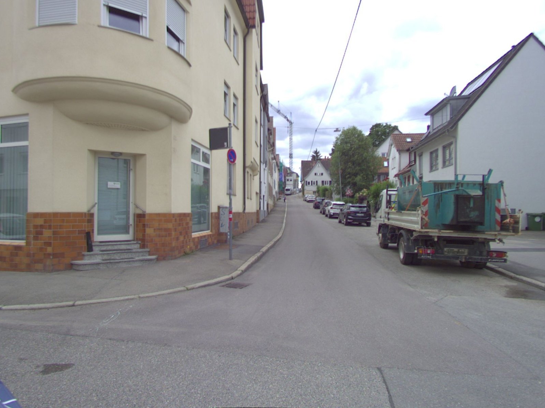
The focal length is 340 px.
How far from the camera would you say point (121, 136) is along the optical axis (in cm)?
803

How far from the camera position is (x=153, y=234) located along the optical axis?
8.40 meters

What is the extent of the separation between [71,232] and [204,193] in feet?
17.1

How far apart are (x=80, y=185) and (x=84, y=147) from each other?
88 centimetres

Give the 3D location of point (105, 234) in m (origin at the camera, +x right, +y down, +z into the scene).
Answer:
(-4.16, 0.73, 8.21)

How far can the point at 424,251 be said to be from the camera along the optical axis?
8.01 meters

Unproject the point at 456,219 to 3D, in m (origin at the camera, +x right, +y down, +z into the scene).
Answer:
(4.08, 0.35, 7.86)

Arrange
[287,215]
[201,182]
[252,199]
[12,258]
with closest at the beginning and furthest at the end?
[12,258], [201,182], [252,199], [287,215]

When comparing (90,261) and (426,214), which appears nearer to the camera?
(90,261)

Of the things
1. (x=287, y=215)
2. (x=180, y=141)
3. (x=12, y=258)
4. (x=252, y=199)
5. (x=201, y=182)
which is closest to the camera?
(x=12, y=258)

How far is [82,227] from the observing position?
7.50m

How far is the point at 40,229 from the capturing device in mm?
7204

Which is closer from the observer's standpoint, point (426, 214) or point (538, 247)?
point (426, 214)

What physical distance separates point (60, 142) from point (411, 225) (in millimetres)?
8464

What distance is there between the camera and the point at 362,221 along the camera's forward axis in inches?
953

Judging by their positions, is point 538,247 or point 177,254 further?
point 538,247

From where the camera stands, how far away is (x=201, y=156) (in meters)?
11.4

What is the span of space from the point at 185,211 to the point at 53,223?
3453mm

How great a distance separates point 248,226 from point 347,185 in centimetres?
3275

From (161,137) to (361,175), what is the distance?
4089cm

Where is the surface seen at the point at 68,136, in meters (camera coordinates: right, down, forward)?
(-4.62, -1.49, 7.41)

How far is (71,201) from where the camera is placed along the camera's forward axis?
738 cm

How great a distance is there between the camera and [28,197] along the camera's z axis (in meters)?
7.32
